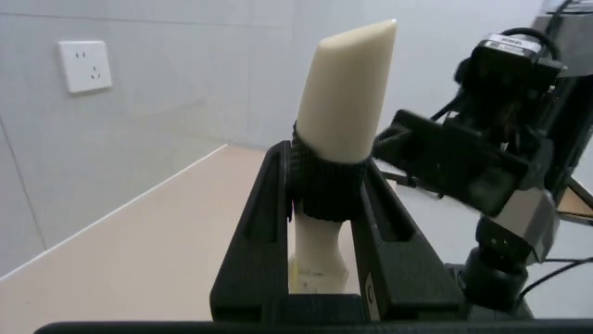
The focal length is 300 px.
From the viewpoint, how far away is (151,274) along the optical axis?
533mm

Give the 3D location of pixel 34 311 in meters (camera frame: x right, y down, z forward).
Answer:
(-0.379, 0.203, 0.441)

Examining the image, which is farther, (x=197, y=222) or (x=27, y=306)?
(x=197, y=222)

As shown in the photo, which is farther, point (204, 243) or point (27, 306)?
point (204, 243)

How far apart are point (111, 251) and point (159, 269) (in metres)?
0.105

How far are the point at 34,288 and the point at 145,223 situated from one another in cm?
21.1

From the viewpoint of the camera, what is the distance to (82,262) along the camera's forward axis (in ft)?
1.746

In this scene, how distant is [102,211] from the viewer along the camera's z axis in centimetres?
61.9

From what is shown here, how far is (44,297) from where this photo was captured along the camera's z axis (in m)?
0.463

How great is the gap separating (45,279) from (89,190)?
164 mm

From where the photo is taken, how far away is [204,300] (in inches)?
19.73

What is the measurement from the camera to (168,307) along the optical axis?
477 millimetres

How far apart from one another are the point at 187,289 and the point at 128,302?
0.090 m

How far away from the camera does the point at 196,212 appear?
2.333ft

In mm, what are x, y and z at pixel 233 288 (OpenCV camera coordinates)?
(-13, 25, 66)

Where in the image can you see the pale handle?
[347,83]

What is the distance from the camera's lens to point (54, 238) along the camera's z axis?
540 millimetres
